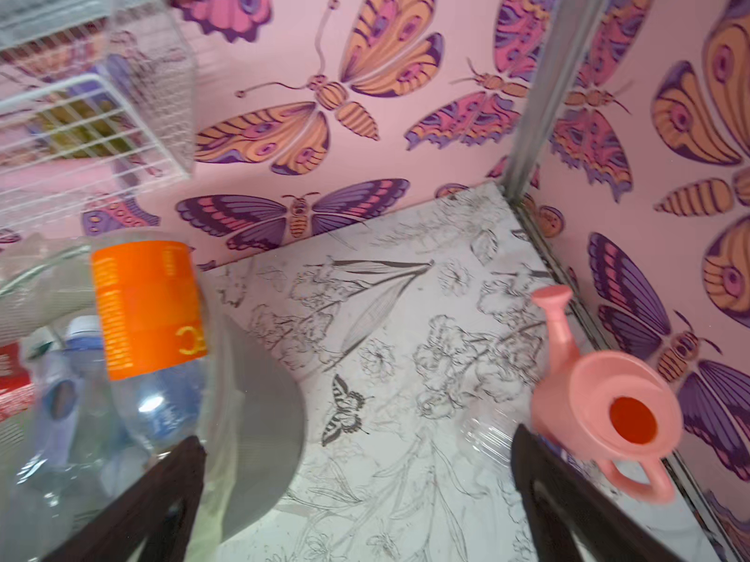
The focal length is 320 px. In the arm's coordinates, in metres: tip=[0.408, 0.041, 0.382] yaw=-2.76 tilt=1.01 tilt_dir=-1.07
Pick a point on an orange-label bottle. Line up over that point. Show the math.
Orange-label bottle: at (147, 297)
Spot straight below the gripper: (412, 472)
Gap right in the picture ≈ -0.140 m
Gap up in the picture ≈ 0.082 m
Picture right, in the arm's axes = (cos(yaw), sin(yaw)) = (cos(-2.76), sin(-2.76)) = (-0.928, -0.372)
Picture up, in the arm's axes = (-sin(yaw), cos(yaw)) = (0.372, -0.928)
Move = gap right · picture right + gap up · picture up = -0.140 · (-0.928, -0.372) + 0.082 · (0.372, -0.928) = (0.160, -0.024) m
Goal = tip + move = (0.408, 0.041) + (0.160, -0.024) = (0.568, 0.017) m
Length of the move = √(0.160² + (-0.024)²) = 0.162 m
Lined up already (within 0.02 m)? 0.162 ≥ 0.02, so no
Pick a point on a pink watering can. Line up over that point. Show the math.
Pink watering can: at (604, 406)
Spot straight below the gripper: (412, 472)
Gap right in the picture ≈ 0.193 m
Gap up in the picture ≈ 0.052 m
Picture right, in the arm's axes = (cos(yaw), sin(yaw)) = (cos(-2.76), sin(-2.76)) = (-0.928, -0.372)
Picture up, in the arm's axes = (-sin(yaw), cos(yaw)) = (0.372, -0.928)
Move = gap right · picture right + gap up · picture up = 0.193 · (-0.928, -0.372) + 0.052 · (0.372, -0.928) = (-0.160, -0.120) m
Goal = tip + move = (0.408, 0.041) + (-0.160, -0.120) = (0.248, -0.079) m
Length of the move = √((-0.160)² + (-0.120)²) = 0.200 m
Lined up already (within 0.02 m)? 0.200 ≥ 0.02, so no
